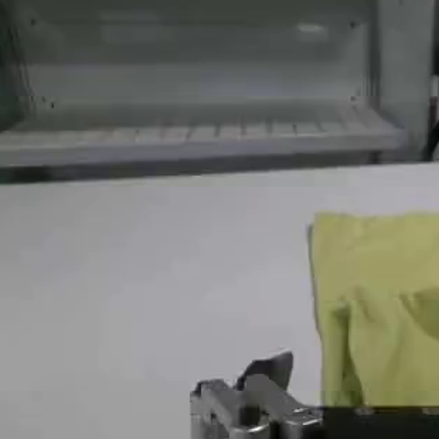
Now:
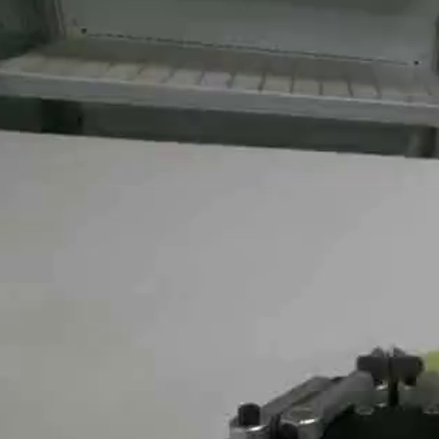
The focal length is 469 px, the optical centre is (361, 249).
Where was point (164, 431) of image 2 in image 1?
[167, 328]
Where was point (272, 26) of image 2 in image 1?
[221, 83]
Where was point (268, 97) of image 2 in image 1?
[224, 142]
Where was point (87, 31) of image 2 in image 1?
[55, 106]
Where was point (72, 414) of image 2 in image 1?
[108, 327]
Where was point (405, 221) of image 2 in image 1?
[329, 208]
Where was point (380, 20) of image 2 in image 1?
[315, 67]
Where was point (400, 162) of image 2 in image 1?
[328, 172]
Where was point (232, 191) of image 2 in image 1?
[198, 204]
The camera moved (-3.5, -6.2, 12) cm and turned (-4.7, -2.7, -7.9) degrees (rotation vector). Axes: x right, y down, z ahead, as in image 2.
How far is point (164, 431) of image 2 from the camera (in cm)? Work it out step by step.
In image 1: (167, 328)
Lens distortion: small
With the camera's turn undone = (167, 328) rotated by (4.7, 2.7, 7.9) degrees = (188, 263)
Parallax in y = 263 - 431 = -168 px
Pixels from centre = 263 - 249 = 14 px
Depth = (focal length * move down - pixels from centre * move ahead) / parallax = (469 * (-6.2) - 14 * 12) / (-168) = (-2907.8 - 168) / (-168) = -3075.8 / (-168) = 18.3 cm
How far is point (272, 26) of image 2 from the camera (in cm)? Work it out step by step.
In image 1: (221, 83)
Lens distortion: small
With the camera's turn undone = (221, 83) rotated by (4.7, 2.7, 7.9) degrees = (268, 24)
Parallax in x = 268 - 272 = -4 px, too small to triangulate
Depth by eye ≈ 112.3 cm
